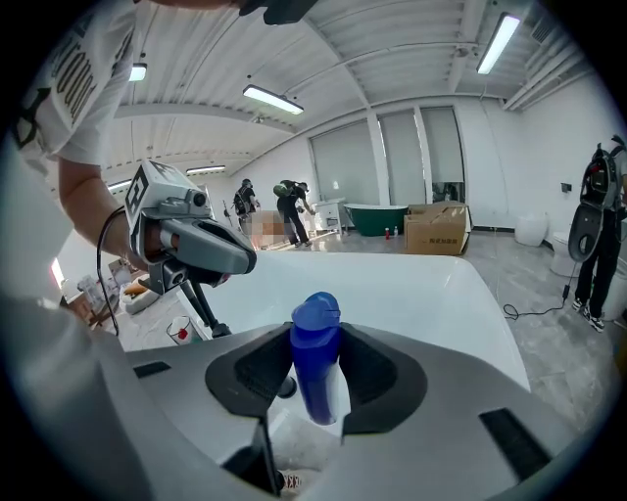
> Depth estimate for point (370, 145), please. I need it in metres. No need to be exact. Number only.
2.82
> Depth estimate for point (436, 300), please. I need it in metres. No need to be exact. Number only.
0.56
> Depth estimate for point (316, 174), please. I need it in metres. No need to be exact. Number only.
3.74
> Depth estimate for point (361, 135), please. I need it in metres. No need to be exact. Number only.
2.81
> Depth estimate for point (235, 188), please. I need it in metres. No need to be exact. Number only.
5.57
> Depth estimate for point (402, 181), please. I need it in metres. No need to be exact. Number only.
2.85
